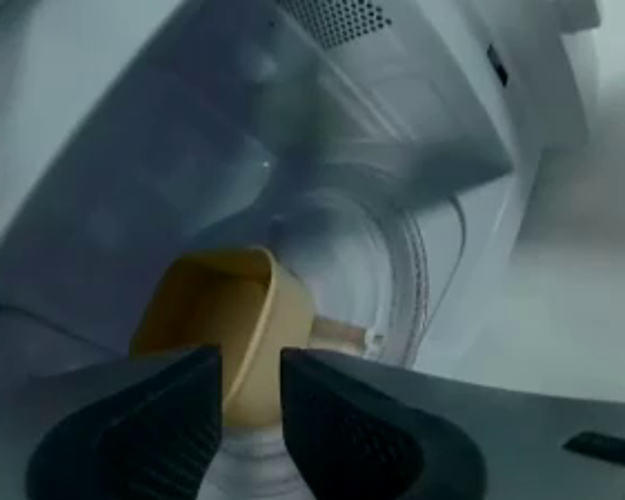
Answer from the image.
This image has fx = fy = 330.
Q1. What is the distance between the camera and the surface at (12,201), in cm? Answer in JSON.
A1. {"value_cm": 5.7}

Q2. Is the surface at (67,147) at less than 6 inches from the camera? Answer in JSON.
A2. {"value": true}

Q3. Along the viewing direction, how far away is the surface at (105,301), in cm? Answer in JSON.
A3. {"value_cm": 29.3}

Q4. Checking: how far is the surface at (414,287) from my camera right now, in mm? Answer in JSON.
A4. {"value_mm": 192}

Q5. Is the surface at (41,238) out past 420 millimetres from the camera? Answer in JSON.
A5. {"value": false}

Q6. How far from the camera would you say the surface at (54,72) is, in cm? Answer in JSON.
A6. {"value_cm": 5.5}

